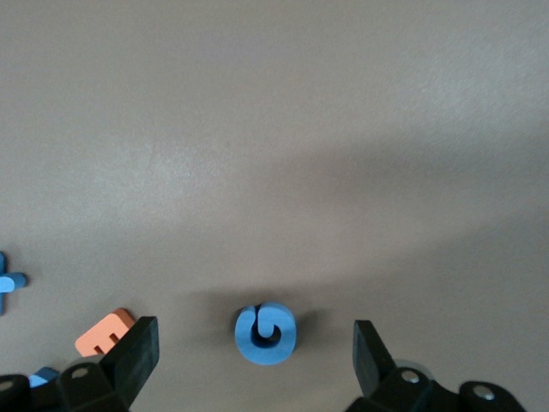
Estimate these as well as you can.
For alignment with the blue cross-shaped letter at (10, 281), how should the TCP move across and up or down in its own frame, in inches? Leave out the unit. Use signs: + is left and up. +5.3, +0.9
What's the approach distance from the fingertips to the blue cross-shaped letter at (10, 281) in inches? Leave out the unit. 0.6
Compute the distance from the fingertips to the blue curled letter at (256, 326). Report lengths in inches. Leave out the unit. 0.5
